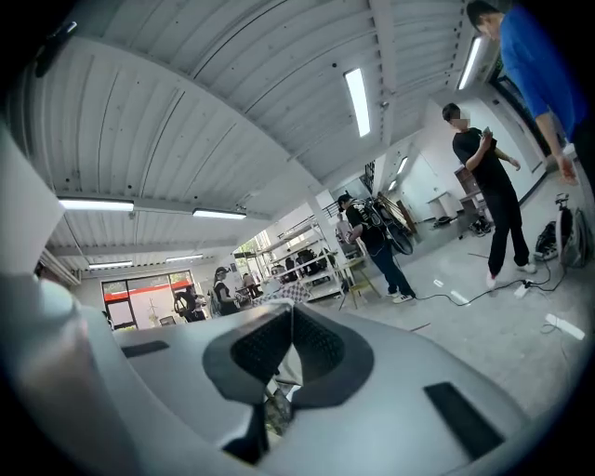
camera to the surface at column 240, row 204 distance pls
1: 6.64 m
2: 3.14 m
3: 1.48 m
2: 3.14 m
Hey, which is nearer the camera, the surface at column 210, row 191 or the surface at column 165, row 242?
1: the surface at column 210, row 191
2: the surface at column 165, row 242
1: the surface at column 210, row 191
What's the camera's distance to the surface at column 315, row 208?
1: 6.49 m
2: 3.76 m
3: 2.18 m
2: 3.76 m
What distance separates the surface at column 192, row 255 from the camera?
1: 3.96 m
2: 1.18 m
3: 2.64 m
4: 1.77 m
1: 3.96 m
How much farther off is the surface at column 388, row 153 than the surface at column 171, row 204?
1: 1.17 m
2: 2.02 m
1: 1.17 m
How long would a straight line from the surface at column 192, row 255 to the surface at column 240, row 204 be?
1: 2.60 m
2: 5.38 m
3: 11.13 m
1: 2.60 m
